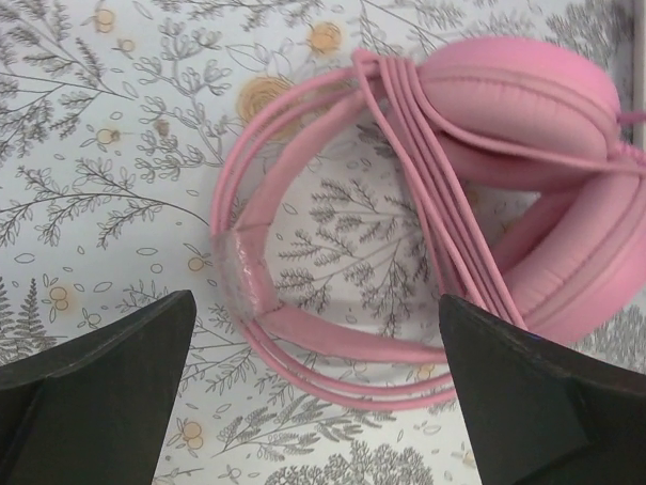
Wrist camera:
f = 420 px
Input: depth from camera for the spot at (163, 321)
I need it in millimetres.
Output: Around 122 mm.
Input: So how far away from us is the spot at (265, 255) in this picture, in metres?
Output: Around 0.251 m.
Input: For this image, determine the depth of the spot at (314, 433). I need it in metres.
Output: Around 0.252 m.
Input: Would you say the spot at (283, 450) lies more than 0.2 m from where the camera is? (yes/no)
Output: Yes.
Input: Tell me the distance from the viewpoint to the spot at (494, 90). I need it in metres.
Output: Around 0.169 m.
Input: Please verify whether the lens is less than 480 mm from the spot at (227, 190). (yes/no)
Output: Yes.
